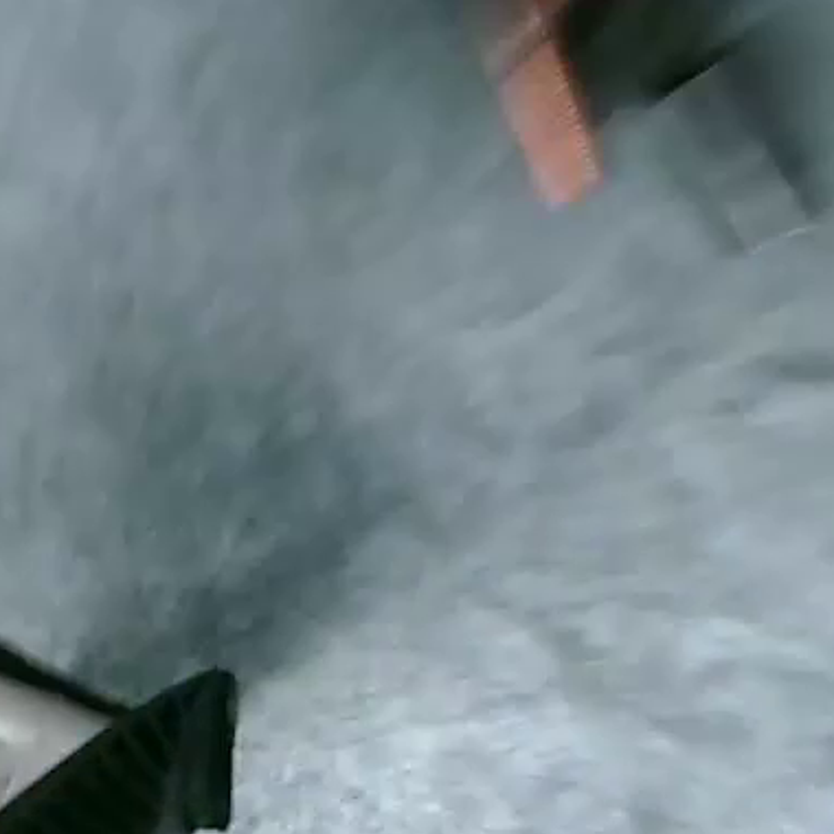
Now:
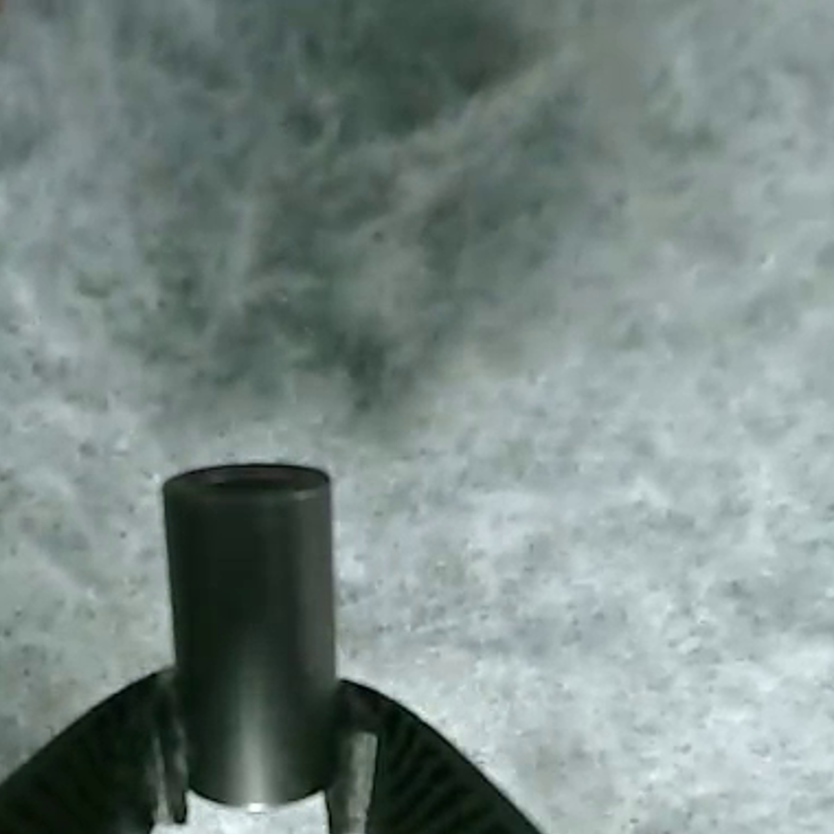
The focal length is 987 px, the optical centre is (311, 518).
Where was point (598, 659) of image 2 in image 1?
[710, 753]
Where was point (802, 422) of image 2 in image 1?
out of view
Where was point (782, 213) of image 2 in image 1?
out of view
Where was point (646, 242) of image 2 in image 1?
out of view
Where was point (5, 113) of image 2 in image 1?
[529, 264]
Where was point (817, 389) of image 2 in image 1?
out of view
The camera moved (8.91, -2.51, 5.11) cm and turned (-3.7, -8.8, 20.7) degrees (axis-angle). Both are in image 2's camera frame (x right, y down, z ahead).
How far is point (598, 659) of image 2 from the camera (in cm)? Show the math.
Match in image 1: (710, 753)
Lens distortion: small
Without the rotation = (710, 753) rotated by (3.7, 8.8, -20.7) degrees = (944, 509)
Parallax in x = 944 − 598 = 346 px
Pixels from centre = 944 − 311 = 633 px
Depth = (focal length × move right − pixels from centre × move ahead) / parallax = (987 × 8.91 − 633 × 5.11) / 346 = (8794.17 − 3234.63) / 346 = 5559.54 / 346 = 16.1 cm
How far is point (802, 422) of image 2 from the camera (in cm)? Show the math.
Match in image 1: out of view, so can't triangulate
Depth by eye ≈ 14.8 cm
